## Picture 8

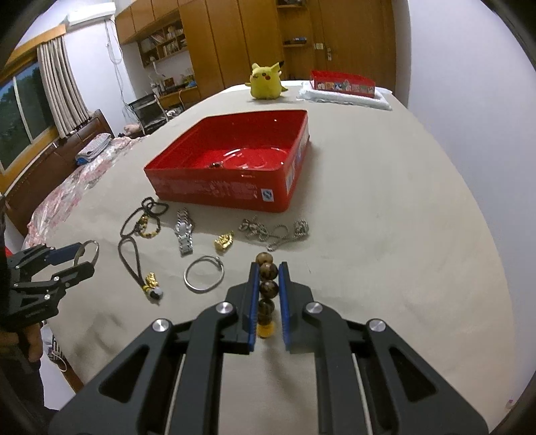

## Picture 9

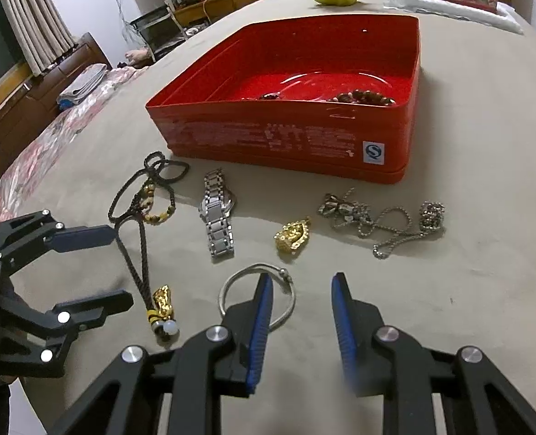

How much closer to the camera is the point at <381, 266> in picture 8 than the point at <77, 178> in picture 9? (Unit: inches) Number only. 6.4
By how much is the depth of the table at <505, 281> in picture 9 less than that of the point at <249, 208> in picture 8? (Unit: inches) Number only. 6.3
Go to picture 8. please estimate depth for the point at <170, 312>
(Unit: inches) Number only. 7.5
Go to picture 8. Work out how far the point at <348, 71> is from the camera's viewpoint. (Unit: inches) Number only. 76.4
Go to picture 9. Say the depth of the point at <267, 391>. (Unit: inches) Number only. 5.3
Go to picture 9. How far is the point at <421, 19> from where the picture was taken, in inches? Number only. 16.0
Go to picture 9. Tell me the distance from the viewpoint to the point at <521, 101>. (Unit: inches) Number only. 8.1
